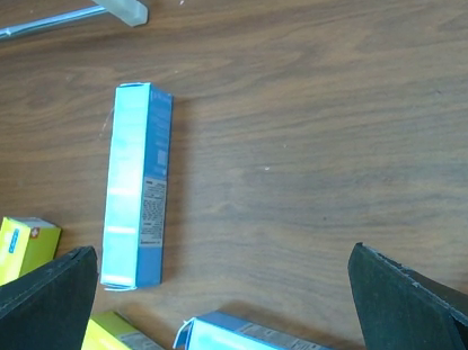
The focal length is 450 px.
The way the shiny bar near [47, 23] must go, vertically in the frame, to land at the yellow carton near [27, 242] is down.
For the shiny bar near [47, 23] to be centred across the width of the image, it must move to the right.
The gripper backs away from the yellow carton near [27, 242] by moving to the right.
